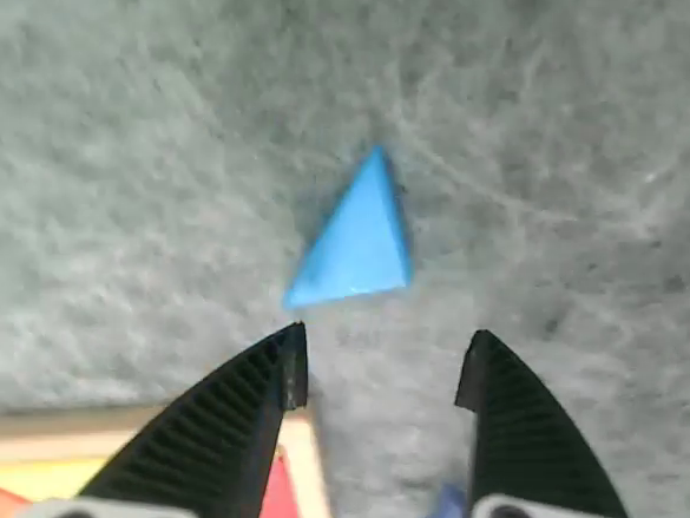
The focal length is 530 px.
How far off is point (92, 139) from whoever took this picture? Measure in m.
0.120
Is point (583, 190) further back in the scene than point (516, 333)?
no
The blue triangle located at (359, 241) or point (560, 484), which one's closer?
point (560, 484)
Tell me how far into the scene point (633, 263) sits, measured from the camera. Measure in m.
0.139
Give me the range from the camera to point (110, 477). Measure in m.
0.079
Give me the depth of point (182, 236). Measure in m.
0.134
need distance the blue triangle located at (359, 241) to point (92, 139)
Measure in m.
0.066
